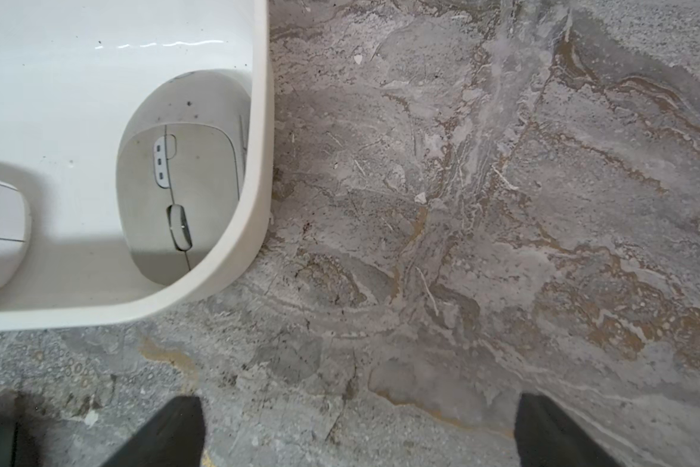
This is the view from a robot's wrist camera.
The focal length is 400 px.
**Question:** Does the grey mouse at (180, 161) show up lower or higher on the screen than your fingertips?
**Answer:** Higher.

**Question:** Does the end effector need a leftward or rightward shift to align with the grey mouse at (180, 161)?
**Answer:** Left.

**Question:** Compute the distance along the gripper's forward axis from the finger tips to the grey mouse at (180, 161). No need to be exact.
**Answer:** 4 in.

